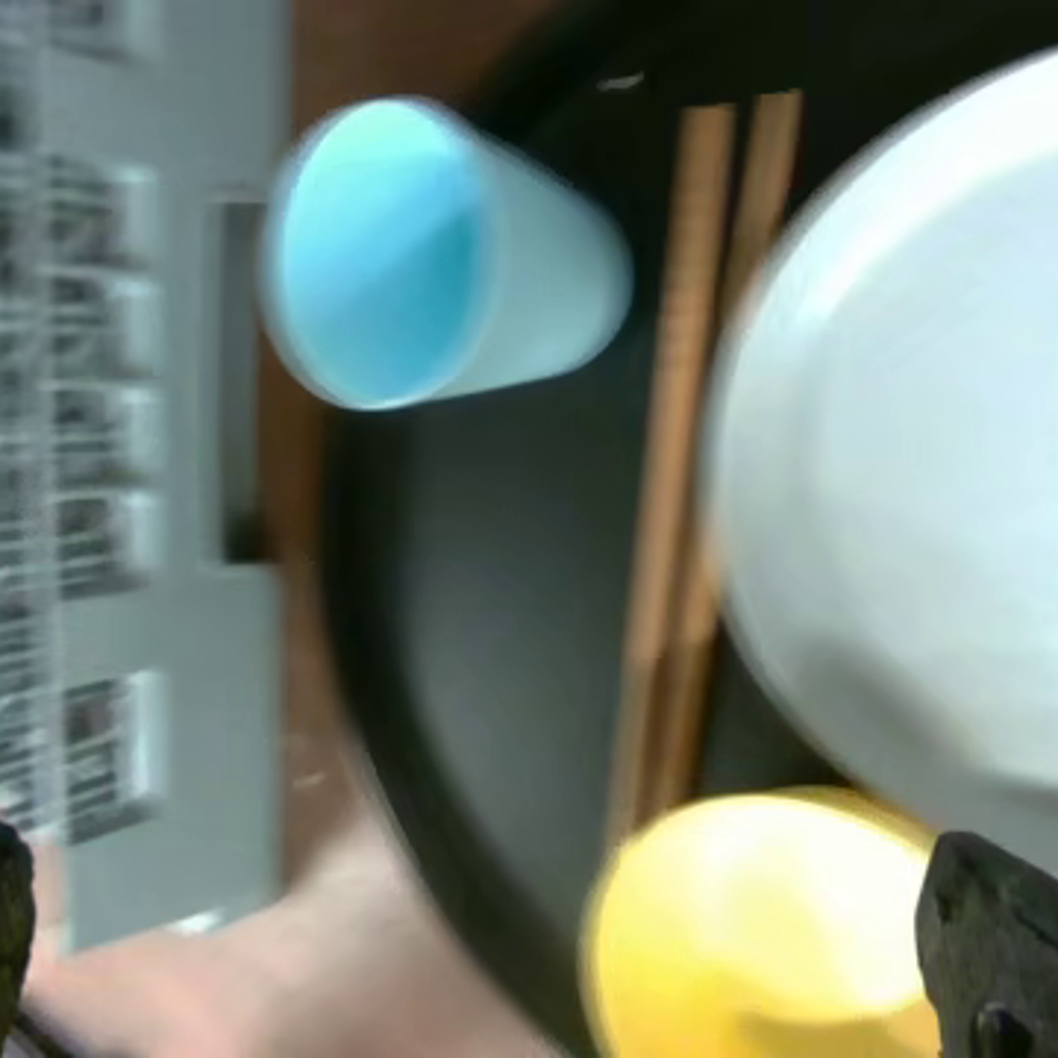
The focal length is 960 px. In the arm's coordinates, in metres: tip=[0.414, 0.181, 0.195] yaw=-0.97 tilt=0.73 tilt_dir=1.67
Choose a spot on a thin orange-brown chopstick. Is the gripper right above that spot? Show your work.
Thin orange-brown chopstick: at (703, 148)
Spot straight below the gripper: (938, 605)
Offset right in the image ~ -0.067 m
Offset up in the image ~ 0.126 m
Image right, in the arm's axes = (cos(yaw), sin(yaw)) = (cos(-0.97), sin(-0.97)) = (0.565, -0.825)
Image up, in the arm's axes = (-sin(yaw), cos(yaw)) = (0.825, 0.565)
Move = offset right * image right + offset up * image up = -0.067 * (0.565, -0.825) + 0.126 * (0.825, 0.565) = (0.066, 0.126) m
New position = tip + move = (0.414, 0.181) + (0.066, 0.126) = (0.480, 0.307) m
Length of the move = sqrt(0.066**2 + 0.126**2) = 0.142 m
Lined up (within 0.02 m)? 0.142 >= 0.02, so no
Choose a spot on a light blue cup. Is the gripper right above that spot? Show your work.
Light blue cup: at (442, 260)
Spot straight below the gripper: (938, 605)
Offset right in the image ~ -0.136 m
Offset up in the image ~ 0.095 m
Image right, in the arm's axes = (cos(yaw), sin(yaw)) = (cos(-0.97), sin(-0.97)) = (0.565, -0.825)
Image up, in the arm's axes = (-sin(yaw), cos(yaw)) = (0.825, 0.565)
Move = offset right * image right + offset up * image up = -0.136 * (0.565, -0.825) + 0.095 * (0.825, 0.565) = (0.002, 0.166) m
New position = tip + move = (0.414, 0.181) + (0.002, 0.166) = (0.416, 0.347) m
Length of the move = sqrt(0.002**2 + 0.166**2) = 0.166 m
Lined up (within 0.02 m)? 0.166 >= 0.02, so no
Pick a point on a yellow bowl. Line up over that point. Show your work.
Yellow bowl: at (750, 936)
Spot straight below the gripper: (938, 605)
Offset right in the image ~ -0.046 m
Offset up in the image ~ -0.106 m
Image right, in the arm's axes = (cos(yaw), sin(yaw)) = (cos(-0.97), sin(-0.97)) = (0.565, -0.825)
Image up, in the arm's axes = (-sin(yaw), cos(yaw)) = (0.825, 0.565)
Move = offset right * image right + offset up * image up = -0.046 * (0.565, -0.825) + (-0.106) * (0.825, 0.565) = (-0.113, -0.022) m
New position = tip + move = (0.414, 0.181) + (-0.113, -0.022) = (0.301, 0.159) m
Length of the move = sqrt((-0.113)**2 + (-0.022)**2) = 0.115 m
Lined up before the move (within 0.02 m)? 0.115 >= 0.02, so no
